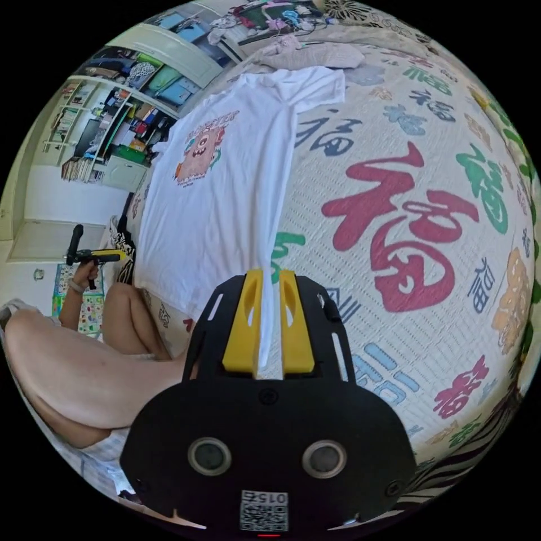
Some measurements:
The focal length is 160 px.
camera to the spot at pixel (173, 354) distance pls
Report lengths in inches. Digits only. Answer: 14.3
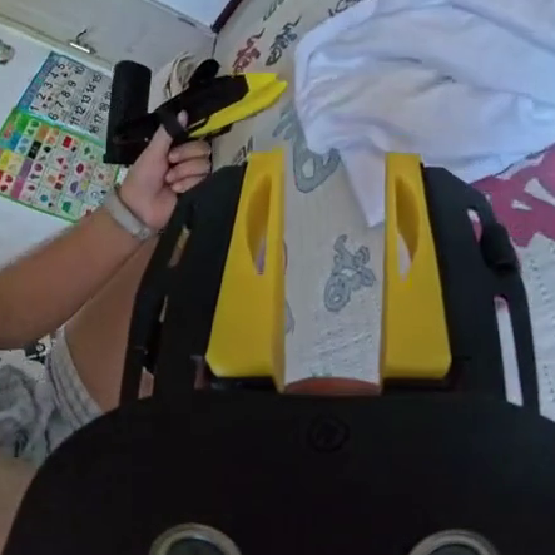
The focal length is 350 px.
camera to the spot at pixel (548, 358) distance pls
Report lengths in inches. Digits only. Answer: 5.1
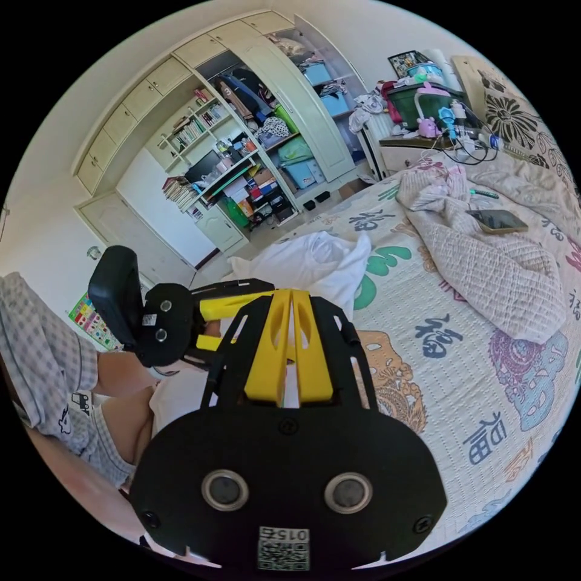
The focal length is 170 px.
camera to the spot at pixel (196, 393) distance pls
Report lengths in inches. Digits only. Answer: 11.0
